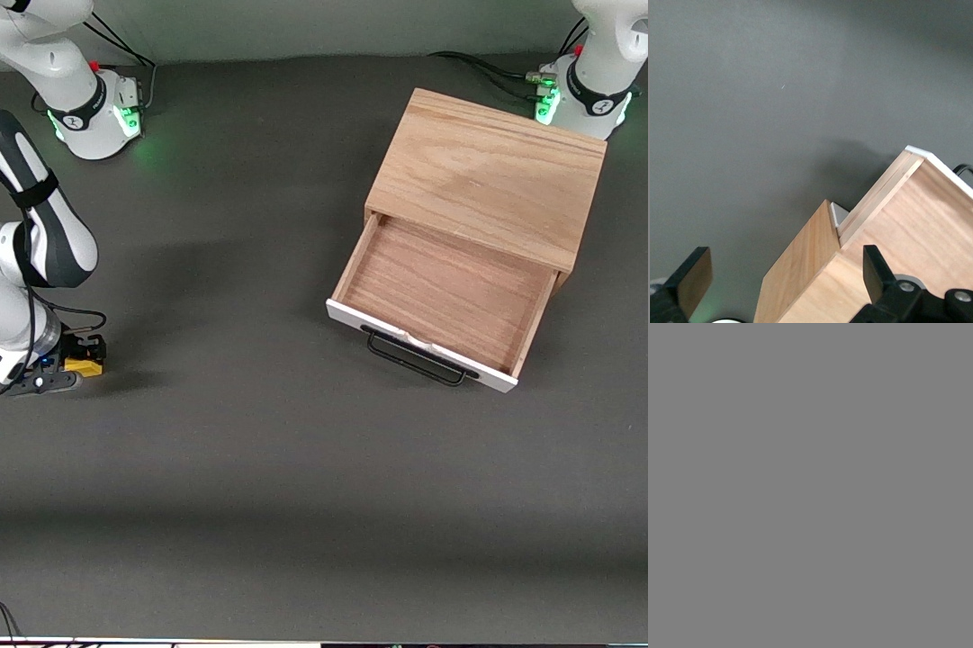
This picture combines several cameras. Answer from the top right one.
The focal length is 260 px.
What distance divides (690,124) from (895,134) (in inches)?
16.76

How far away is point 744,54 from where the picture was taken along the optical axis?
1.646ft

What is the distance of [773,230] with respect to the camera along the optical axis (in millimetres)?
601

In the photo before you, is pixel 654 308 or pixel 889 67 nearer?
pixel 654 308

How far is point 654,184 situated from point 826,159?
386mm

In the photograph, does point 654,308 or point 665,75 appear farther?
point 665,75

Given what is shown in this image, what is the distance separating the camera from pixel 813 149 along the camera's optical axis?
55.3 centimetres

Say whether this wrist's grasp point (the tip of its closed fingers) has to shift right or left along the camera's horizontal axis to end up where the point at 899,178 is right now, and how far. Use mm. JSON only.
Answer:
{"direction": "right", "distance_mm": 148}

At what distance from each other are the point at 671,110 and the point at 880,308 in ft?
1.836

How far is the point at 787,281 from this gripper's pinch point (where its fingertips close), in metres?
0.356

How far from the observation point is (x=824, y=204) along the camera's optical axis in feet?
1.871

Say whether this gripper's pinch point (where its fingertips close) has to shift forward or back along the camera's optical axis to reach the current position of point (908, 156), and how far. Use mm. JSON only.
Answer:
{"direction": "forward", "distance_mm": 253}

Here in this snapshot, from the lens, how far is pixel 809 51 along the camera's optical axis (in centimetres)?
50.3

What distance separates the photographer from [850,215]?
17.92 inches

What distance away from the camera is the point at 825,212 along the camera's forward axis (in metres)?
0.527

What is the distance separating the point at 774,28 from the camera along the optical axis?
491 mm

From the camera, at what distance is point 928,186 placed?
1.484 ft

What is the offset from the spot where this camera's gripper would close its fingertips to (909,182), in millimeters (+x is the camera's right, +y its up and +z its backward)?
(184, 29, -288)

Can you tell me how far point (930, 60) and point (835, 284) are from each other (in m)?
0.444

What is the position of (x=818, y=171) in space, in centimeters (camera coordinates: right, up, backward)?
(1.5, -2.1, -56.5)

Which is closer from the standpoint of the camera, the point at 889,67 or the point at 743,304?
the point at 889,67

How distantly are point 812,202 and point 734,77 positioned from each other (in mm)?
307

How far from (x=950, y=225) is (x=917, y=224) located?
6.1 centimetres

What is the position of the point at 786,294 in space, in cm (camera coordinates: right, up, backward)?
(-4.4, -22.9, -44.4)

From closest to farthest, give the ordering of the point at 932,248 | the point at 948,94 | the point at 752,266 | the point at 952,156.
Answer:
the point at 932,248 → the point at 948,94 → the point at 952,156 → the point at 752,266

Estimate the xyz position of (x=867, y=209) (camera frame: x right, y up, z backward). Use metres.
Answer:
(0.089, -0.077, -0.417)

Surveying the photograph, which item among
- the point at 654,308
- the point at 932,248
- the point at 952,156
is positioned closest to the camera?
the point at 654,308
